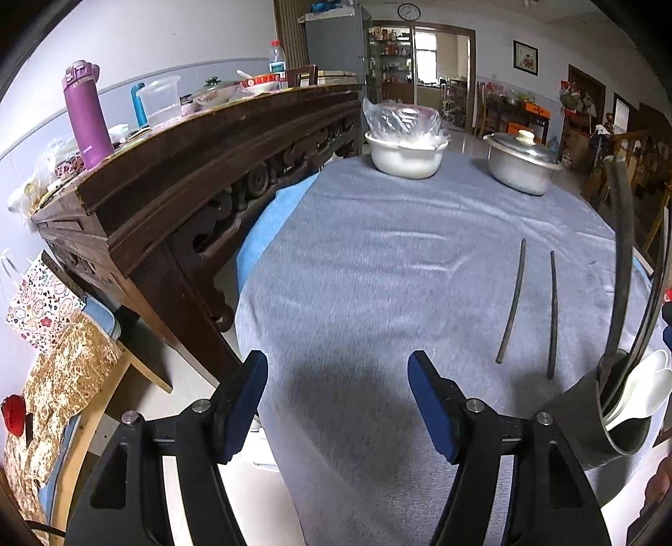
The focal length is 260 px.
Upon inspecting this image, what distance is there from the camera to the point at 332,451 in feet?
0.57

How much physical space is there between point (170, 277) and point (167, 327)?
0.214 ft

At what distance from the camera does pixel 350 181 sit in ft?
1.63

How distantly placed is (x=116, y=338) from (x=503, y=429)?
2.871 ft

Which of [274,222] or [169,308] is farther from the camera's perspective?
[274,222]

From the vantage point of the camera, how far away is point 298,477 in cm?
16.5

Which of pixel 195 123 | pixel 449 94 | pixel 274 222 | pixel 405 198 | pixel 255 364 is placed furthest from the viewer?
pixel 449 94

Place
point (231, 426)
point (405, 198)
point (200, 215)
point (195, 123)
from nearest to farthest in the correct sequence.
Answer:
point (231, 426)
point (195, 123)
point (200, 215)
point (405, 198)

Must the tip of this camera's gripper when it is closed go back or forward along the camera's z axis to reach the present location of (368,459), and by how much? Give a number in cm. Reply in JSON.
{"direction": "forward", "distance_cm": 3.6}

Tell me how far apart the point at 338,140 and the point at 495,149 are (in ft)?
1.54

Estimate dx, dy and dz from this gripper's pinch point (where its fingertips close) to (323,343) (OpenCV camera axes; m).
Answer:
(-0.012, 0.019, 0.114)

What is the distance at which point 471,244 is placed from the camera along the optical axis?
335mm

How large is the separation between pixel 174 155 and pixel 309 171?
390 millimetres

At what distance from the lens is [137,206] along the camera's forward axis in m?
0.20

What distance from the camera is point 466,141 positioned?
3015 millimetres

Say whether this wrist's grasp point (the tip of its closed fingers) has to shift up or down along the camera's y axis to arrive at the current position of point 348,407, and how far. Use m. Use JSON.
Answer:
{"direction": "down", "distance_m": 0.065}

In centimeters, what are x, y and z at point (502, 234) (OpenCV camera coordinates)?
(27.0, -8.6, 35.0)

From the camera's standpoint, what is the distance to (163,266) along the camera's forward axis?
0.26 m

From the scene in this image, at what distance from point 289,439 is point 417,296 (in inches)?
7.71

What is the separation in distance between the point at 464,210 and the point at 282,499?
2.781 ft

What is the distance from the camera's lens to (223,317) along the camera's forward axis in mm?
390

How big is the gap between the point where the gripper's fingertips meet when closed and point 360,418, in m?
0.10

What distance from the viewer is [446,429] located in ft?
0.22

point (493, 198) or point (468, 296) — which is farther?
point (493, 198)

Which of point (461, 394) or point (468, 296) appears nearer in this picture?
point (461, 394)

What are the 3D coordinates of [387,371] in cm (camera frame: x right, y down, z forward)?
(4.7, 7.5, 22.0)

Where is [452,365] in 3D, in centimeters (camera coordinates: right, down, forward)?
(10.9, 7.2, 21.6)
